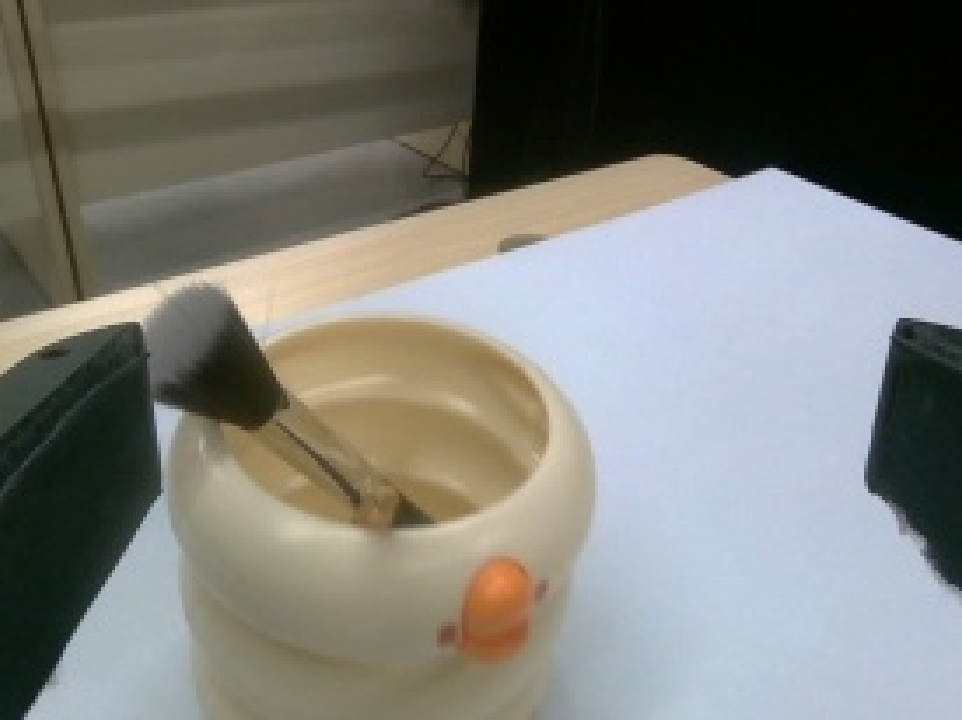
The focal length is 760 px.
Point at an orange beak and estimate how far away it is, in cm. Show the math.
Position in the image: (498, 606)
Endpoints: (482, 659), (512, 562)
Size in pixels = √((512 − 482)² + (659 − 562)²) = 102 px
Actual size ≈ 2.0 cm
Distance = focal length × actual size / size in pixels = 760 × 2.0 / 102 = 14.9 cm
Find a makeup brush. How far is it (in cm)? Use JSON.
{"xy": [222, 372], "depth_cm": 16.2}
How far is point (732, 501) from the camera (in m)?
0.301
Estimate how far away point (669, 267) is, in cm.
46.5
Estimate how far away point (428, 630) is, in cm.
14.8
